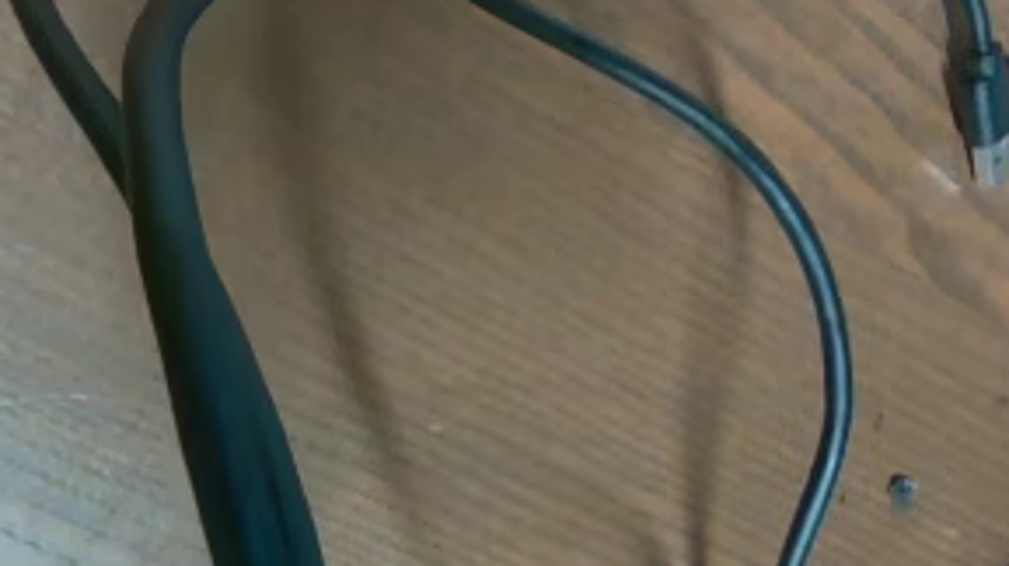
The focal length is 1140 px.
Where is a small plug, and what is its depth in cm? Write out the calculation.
Position in the image: (986, 106)
Edges: (980, 55), (993, 183)
Span in pixels = √((993 - 980)² + (183 - 55)²) = 129 px
Real span ≈ 3.2 cm
Depth = focal length × real span / span in pixels = 1140 × 3.2 / 129 = 28.3 cm
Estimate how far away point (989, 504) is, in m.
0.29
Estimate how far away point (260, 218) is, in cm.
23.1
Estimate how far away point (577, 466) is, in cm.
25.7
